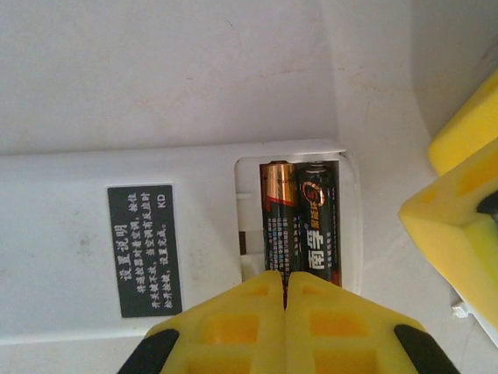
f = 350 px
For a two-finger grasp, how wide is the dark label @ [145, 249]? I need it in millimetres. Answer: Roughly 17 mm.
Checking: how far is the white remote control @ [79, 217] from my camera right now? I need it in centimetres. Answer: Roughly 9 cm.
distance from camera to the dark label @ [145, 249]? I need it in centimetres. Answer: Roughly 9 cm.
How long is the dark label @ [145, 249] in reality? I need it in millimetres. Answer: Roughly 37 mm.
